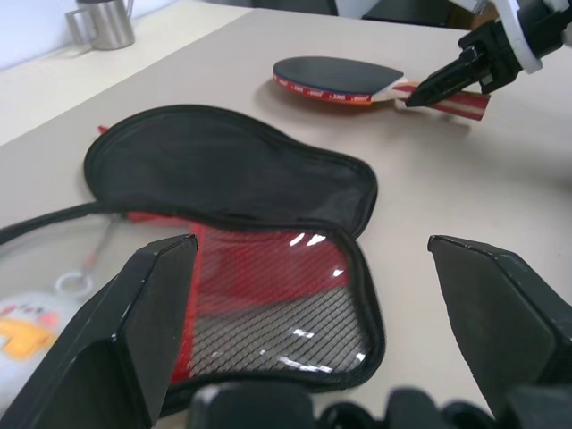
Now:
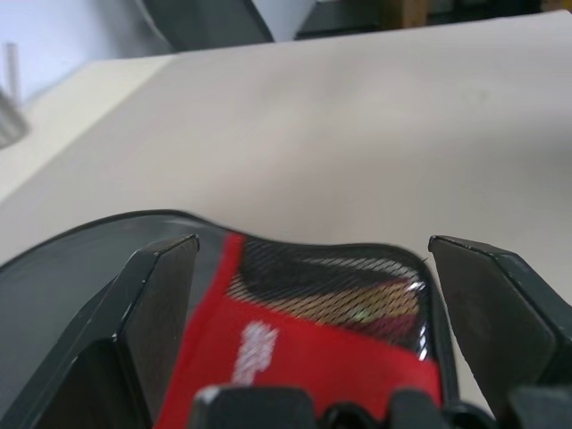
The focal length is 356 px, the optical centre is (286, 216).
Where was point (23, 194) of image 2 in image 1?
[129, 85]
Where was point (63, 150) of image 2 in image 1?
[159, 62]
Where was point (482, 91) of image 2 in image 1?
hidden
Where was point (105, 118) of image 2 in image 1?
[193, 46]
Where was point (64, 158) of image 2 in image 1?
[160, 68]
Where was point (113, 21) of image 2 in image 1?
out of view
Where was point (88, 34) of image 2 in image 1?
out of view
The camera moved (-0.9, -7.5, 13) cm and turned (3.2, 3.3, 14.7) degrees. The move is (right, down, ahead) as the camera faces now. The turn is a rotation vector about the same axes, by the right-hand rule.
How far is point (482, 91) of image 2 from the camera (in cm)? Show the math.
Match in image 1: hidden, so can't triangulate
Depth: about 34.9 cm
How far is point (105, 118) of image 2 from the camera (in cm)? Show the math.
Match in image 1: (193, 46)
Lens distortion: small
Corrected for the turn = (193, 46) rotated by (-3.2, -3.3, -14.7) degrees = (136, 98)
Shift in x = 136 - 105 = 31 px
Pixels from centre = 136 - 286 = -150 px
Depth = (focal length * move right - pixels from centre * move ahead) / shift = (356 * (-0.9) - (-150) * 13) / 31 = (-320.4 - (-1950)) / 31 = 1629.6 / 31 = 52.6 cm
